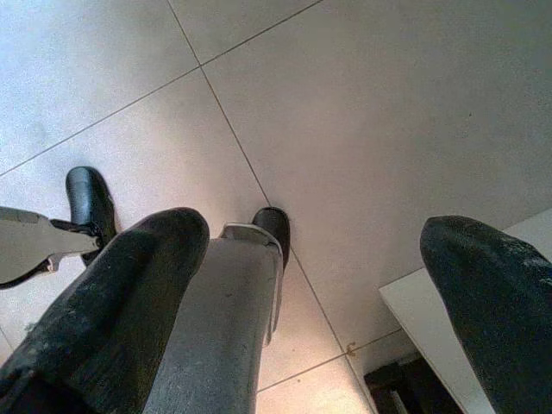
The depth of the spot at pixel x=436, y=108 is 22.9 inches.
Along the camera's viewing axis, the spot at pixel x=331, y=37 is 22.4 inches out.
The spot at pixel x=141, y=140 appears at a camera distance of 23.8 inches.
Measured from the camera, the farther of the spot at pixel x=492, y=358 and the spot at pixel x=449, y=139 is the spot at pixel x=449, y=139.
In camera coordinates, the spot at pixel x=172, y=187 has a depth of 24.0 inches.
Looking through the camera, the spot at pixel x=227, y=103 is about 22.9 inches away.
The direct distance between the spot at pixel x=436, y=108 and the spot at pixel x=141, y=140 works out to 19.9 inches.
